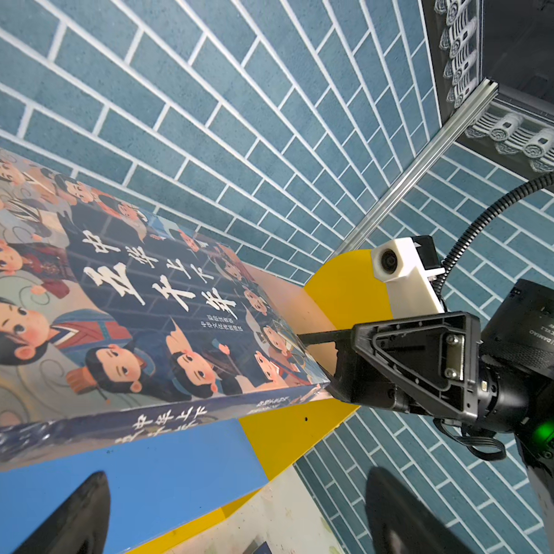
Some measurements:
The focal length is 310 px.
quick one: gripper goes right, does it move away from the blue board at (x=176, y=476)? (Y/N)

Y

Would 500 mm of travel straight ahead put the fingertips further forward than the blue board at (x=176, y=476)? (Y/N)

Y

